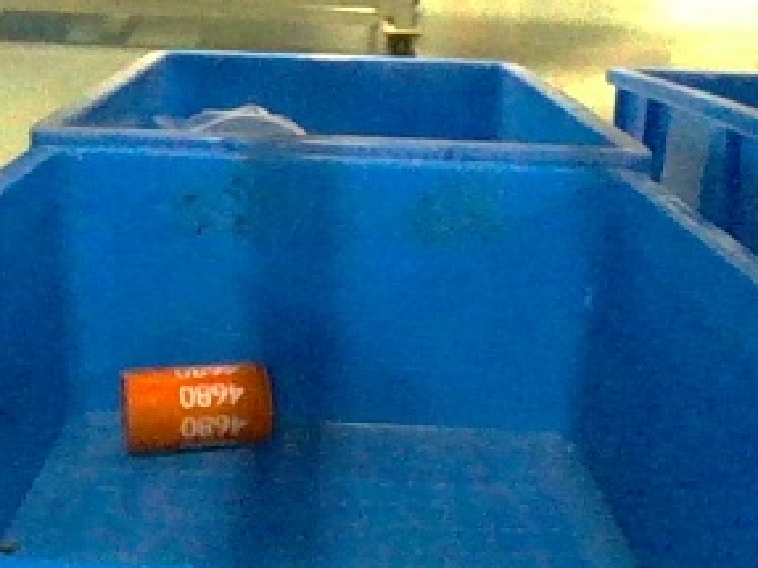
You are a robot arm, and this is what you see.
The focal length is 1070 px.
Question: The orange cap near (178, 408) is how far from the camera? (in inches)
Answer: Estimated at 22.3 inches.

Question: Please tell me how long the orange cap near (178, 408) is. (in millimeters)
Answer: Maybe 81 millimeters.

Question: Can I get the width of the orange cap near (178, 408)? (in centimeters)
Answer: It measures about 4.3 centimeters.

